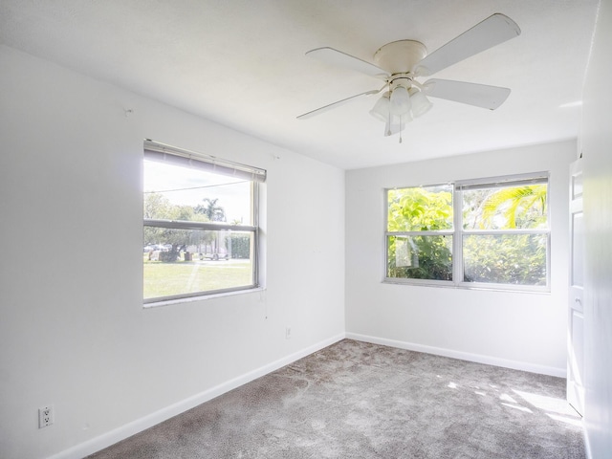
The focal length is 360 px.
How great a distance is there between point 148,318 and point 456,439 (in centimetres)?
227

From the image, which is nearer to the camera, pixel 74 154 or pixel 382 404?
pixel 74 154

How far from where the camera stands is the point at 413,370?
3705mm

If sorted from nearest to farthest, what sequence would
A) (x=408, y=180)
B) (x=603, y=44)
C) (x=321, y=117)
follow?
(x=603, y=44) < (x=321, y=117) < (x=408, y=180)

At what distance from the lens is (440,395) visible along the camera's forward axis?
3.11 meters

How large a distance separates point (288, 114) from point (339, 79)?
0.72 m

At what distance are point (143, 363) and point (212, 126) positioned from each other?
6.30 ft

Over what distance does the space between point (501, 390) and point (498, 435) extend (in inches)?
33.5

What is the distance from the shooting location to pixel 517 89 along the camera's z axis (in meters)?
2.37

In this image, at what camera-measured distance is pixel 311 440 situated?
2412mm

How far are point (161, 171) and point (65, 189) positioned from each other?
73 cm

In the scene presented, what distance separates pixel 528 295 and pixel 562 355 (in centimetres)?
62

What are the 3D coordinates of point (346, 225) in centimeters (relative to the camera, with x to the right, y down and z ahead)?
(56, -6, 500)

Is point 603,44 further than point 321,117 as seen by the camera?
No

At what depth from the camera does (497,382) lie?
3.41 metres

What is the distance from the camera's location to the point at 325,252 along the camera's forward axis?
4.59 m

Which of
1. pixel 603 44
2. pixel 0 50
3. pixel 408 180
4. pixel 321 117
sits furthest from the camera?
pixel 408 180

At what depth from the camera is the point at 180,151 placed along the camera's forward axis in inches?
112

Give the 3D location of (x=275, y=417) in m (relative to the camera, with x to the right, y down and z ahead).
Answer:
(-0.22, 1.40, 2.71)

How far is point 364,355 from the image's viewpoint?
420 cm

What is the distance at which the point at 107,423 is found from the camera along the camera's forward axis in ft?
7.62

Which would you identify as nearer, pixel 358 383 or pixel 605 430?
pixel 605 430

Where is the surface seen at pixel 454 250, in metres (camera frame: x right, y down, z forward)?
(1.74, 0.24, 4.24)
